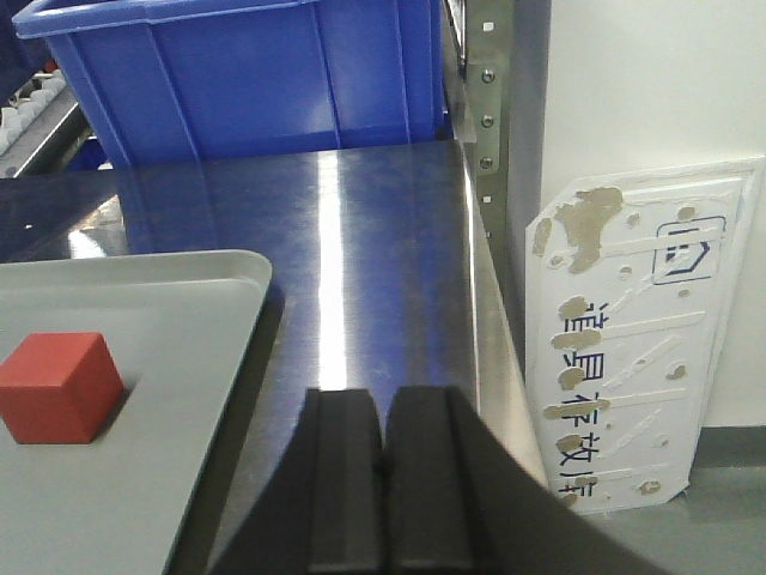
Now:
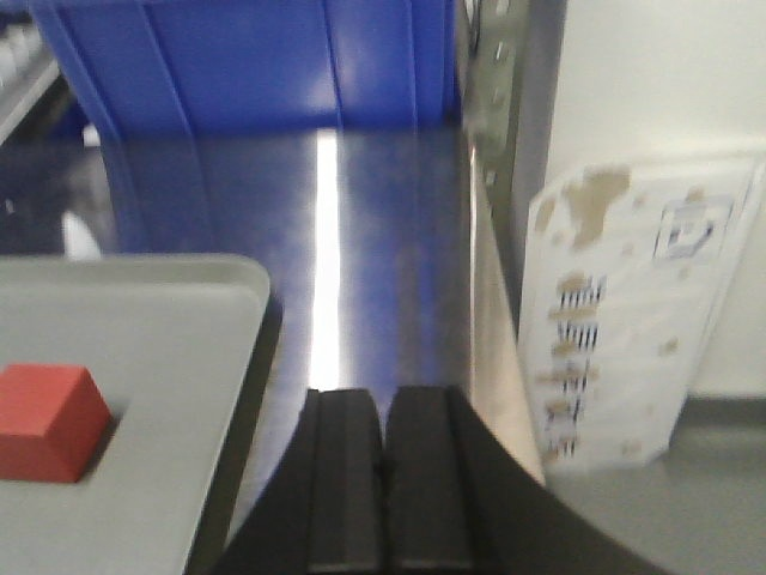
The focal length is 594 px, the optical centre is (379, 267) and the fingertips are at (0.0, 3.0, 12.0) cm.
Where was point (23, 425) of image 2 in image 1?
[42, 378]
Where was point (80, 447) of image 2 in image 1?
[95, 407]
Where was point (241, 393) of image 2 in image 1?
[240, 367]
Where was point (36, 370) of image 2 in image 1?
[54, 337]
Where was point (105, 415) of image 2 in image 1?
[118, 383]
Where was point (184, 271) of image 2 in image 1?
[190, 265]
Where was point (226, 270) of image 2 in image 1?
[230, 261]
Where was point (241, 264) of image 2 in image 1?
[244, 255]
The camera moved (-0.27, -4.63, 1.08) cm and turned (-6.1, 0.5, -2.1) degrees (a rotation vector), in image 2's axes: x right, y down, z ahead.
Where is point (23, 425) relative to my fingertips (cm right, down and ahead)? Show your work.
In image 1: (42, 378)
Lens distortion: small
Without the rotation = (42, 378) rotated by (6.1, -0.5, 2.1) degrees = (37, 302)
Disparity in y = 302 - 425 = -123 px
Pixels from centre = 302 - 267 = 35 px
Depth = (focal length × move down - pixels from centre × move ahead) / disparity = (594 × (-4.63) - 35 × 1.08) / (-123) = (-2750.22 - 37.8) / (-123) = -2788.02 / (-123) = 22.7 cm
Right of the camera ≈ -13.4 cm
Down from the camera ≈ 6.0 cm
Offset = (right, down, depth) - fingertips = (-13.4, 6.0, 22.7) - (0.0, 3.0, 12.0) = (-13.4, 3.0, 10.7) cm
Is that point where the fingertips would close? no
